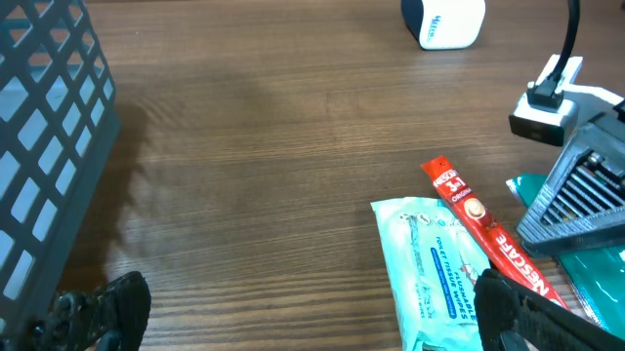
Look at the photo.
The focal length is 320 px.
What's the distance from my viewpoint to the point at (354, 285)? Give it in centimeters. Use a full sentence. The point at (354, 285) appears at a camera distance of 23.4 cm.
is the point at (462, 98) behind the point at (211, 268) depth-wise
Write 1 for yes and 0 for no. 1
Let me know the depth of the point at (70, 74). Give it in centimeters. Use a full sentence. Looking through the camera, the point at (70, 74) is about 23.2 cm away.
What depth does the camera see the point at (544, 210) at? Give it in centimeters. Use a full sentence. The point at (544, 210) has a depth from the camera of 20.2 cm.
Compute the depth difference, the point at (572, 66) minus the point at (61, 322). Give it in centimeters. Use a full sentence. The point at (572, 66) is more remote from the camera than the point at (61, 322) by 17.5 cm.
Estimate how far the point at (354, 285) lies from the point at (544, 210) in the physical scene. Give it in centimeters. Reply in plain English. Straight-line distance, the point at (544, 210) to the point at (354, 285): 13.6 cm.
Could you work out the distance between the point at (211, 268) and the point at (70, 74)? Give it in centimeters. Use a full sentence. The 3D distance between the point at (211, 268) and the point at (70, 74) comes to 17.8 cm.
